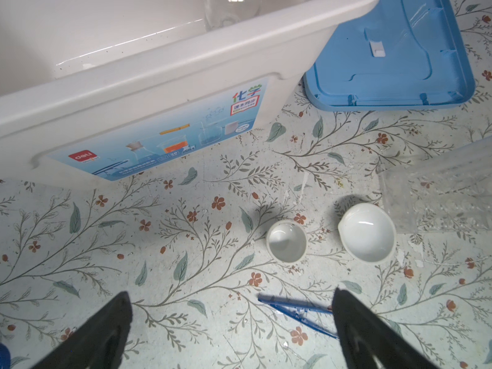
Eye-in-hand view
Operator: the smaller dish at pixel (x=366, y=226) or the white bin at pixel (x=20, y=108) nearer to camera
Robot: white bin
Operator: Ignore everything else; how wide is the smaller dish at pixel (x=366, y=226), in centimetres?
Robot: 6.4
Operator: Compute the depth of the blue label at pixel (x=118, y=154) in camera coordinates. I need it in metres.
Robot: 0.191
